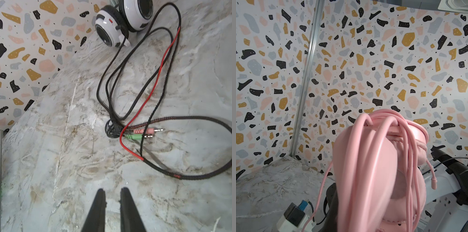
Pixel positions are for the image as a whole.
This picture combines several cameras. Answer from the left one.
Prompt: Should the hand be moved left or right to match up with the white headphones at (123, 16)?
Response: Right

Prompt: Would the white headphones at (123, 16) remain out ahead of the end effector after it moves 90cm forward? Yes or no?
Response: No

